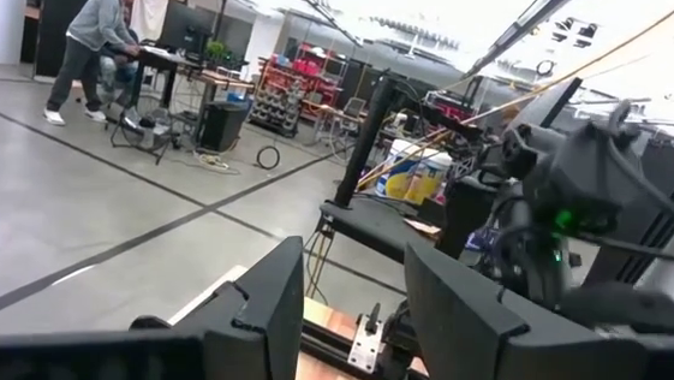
Okay, the point at (256, 229) versus the point at (286, 108): which one's closer to the camera?
A) the point at (286, 108) B) the point at (256, 229)
Answer: B)
Let me know how far beyond the point at (148, 140) the point at (240, 59) sits along the viewing direction.
A) 0.89 m B) 1.27 m C) 0.43 m D) 0.62 m
Answer: B)
Estimate the distance that separates the point at (148, 140) and the point at (256, 229).
A) 1.75 m B) 2.93 m
Answer: A)
Is the point at (89, 125) less than 8 m out from the lens?
A) Yes B) No
Answer: A)
which one is more distant the point at (430, 19) or the point at (150, 129)
A) the point at (150, 129) B) the point at (430, 19)
Answer: B)
